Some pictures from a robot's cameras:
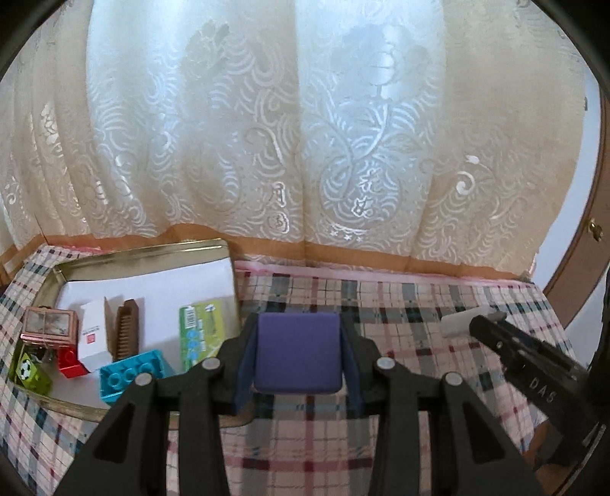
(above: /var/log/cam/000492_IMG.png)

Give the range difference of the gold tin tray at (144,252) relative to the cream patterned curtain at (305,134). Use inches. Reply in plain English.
1.5 in, approximately.
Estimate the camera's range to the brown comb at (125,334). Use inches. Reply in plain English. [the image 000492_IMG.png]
Estimated at 7.1 in.
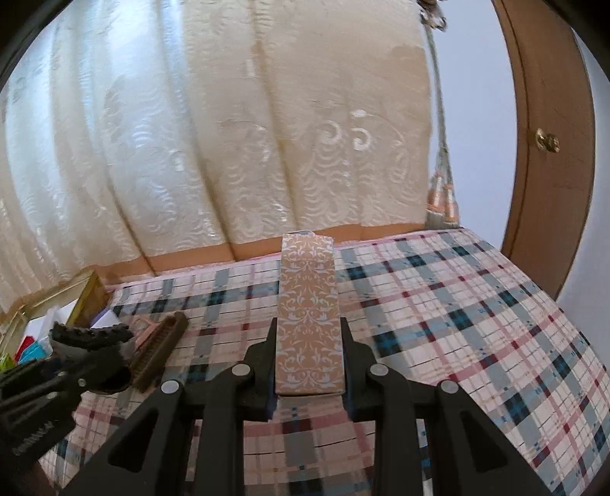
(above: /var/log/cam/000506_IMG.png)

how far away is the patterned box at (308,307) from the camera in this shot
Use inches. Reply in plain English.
Estimated at 3.6 in.
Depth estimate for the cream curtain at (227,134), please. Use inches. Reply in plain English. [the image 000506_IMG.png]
Maybe 9.8 in.
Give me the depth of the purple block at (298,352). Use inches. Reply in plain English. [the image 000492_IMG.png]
Around 3.9 in.
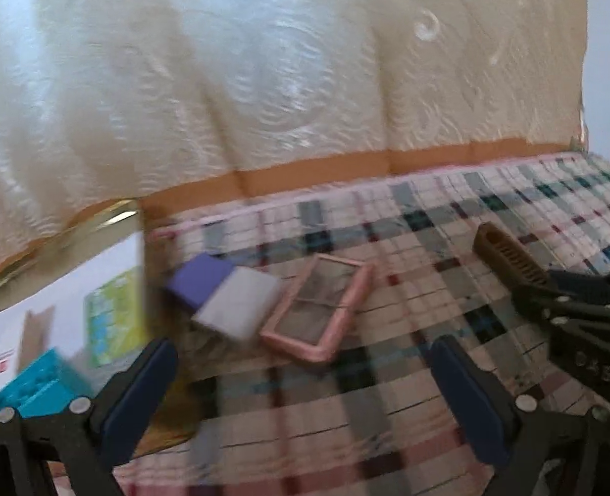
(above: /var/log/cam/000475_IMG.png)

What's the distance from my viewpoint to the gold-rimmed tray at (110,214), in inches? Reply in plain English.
About 9.5 in.
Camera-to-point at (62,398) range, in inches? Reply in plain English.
Maybe 4.3 in.
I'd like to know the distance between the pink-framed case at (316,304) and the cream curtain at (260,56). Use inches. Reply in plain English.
Straight line: 7.5 in.
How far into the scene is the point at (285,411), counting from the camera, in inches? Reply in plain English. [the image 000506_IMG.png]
That's 5.5 in.
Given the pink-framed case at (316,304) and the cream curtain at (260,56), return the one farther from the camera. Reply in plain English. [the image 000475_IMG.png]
The cream curtain is the more distant one.
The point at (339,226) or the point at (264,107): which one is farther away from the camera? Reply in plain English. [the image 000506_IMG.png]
The point at (339,226) is the more distant one.
